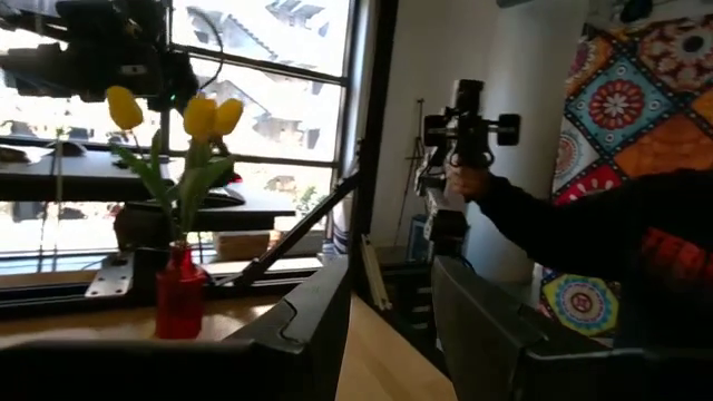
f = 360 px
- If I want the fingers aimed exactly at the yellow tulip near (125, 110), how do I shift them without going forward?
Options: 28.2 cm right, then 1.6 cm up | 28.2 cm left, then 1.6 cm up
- 28.2 cm left, then 1.6 cm up
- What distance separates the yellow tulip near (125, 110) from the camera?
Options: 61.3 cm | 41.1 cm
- 41.1 cm
